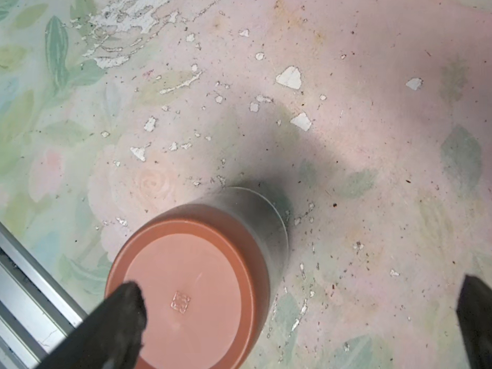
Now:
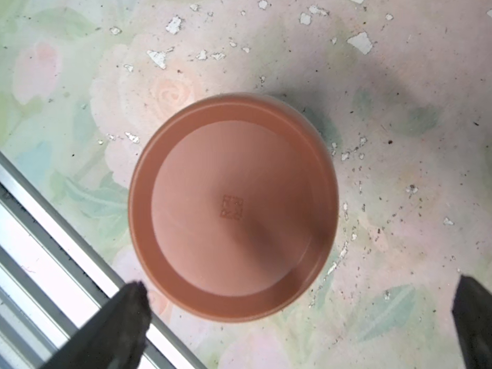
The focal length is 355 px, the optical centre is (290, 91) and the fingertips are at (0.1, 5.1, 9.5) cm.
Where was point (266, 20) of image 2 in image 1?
[222, 112]
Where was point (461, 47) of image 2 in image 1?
[386, 116]
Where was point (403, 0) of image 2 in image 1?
[333, 82]
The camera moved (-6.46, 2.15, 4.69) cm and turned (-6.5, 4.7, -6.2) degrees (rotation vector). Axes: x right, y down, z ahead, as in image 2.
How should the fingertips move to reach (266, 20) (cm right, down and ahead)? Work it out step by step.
Same point in image 1: (222, 112)
Lens distortion: small
Without the rotation = (222, 112) rotated by (6.5, -4.7, 6.2) degrees = (191, 63)
Shift in x = 191 - 266 = -75 px
Pixels from centre = 191 - 290 = -99 px
Depth = (focal length × move right - pixels from centre × move ahead) / shift = (355 × (-6.46) - (-99) × 4.69) / (-75) = (-2293.3 - (-464.31)) / (-75) = -1828.99 / (-75) = 24.4 cm
Right of the camera ≈ -1.6 cm
Down from the camera ≈ -4.5 cm
From the fingertips = (right, down, depth) - fingertips = (-1.6, -4.5, 24.4) - (0.1, 5.1, 9.5) = (-1.7, -9.6, 14.9) cm
Between the fingers? no
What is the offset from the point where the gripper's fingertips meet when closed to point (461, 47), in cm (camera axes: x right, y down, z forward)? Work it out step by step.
Same point in image 1: (386, 116)
Lens distortion: small
Without the rotation = (386, 116) rotated by (6.5, -4.7, 6.2) degrees = (354, 84)
Shift in x = 354 - 461 = -107 px
Pixels from centre = 354 - 290 = 64 px
Depth = (focal length × move right - pixels from centre × move ahead) / shift = (355 × (-6.46) - 64 × 4.69) / (-107) = (-2293.3 - 300.16) / (-107) = -2593.46 / (-107) = 24.2 cm
Right of the camera ≈ 11.6 cm
Down from the camera ≈ -2.8 cm
From the fingertips = (right, down, depth) - fingertips = (11.6, -2.8, 24.2) - (0.1, 5.1, 9.5) = (11.5, -7.9, 14.7) cm
Between the fingers? no
